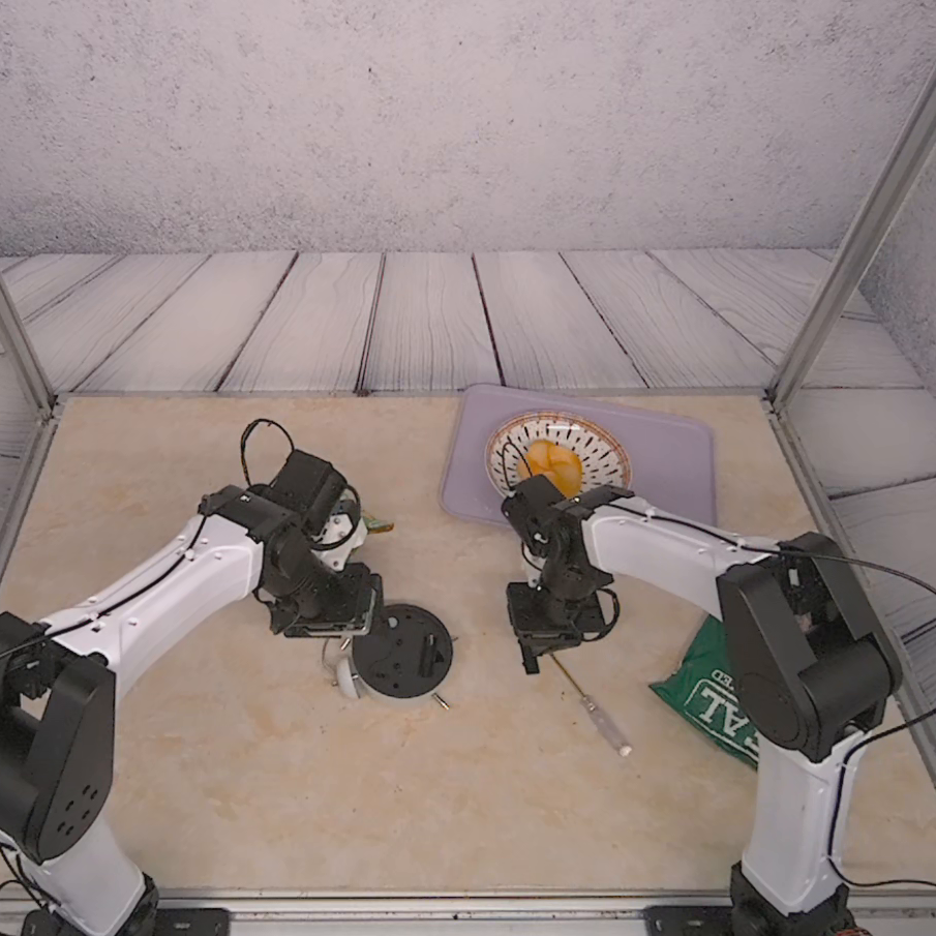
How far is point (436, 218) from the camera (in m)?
1.042
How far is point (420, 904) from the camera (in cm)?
78.0
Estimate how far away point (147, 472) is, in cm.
116.2
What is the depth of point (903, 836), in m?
0.824
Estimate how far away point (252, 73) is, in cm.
90.3
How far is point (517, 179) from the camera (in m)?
0.997
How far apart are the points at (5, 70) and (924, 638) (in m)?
1.287
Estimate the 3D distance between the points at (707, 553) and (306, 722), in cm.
50.6
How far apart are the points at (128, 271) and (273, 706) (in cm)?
62.9
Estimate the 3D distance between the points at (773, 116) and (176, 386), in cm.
91.0
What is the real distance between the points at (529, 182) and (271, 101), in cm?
33.7
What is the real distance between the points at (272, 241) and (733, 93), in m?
0.596
